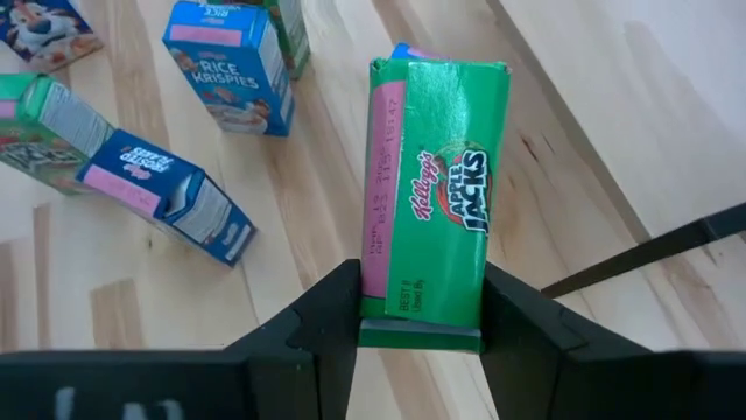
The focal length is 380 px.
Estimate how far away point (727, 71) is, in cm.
23.4
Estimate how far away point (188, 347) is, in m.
0.310
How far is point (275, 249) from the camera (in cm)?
34.2
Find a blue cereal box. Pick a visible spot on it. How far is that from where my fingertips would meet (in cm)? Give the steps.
Where the fingertips would meet: pixel (414, 276), depth ≈ 10.9 cm
Blue cereal box: pixel (218, 36), depth ≈ 27.6 cm
Forward = object depth − fingertip depth = 27.6 − 10.9 = 16.7 cm
Right of the fingertips ≈ -12.8 cm
Down from the fingertips ≈ -14.7 cm
Distance = √(forward² + right² + down²) = √(16.7² + (-12.8)² + (-14.7)²) = 25.7 cm
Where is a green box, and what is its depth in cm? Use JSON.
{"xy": [283, 22], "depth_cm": 33.9}
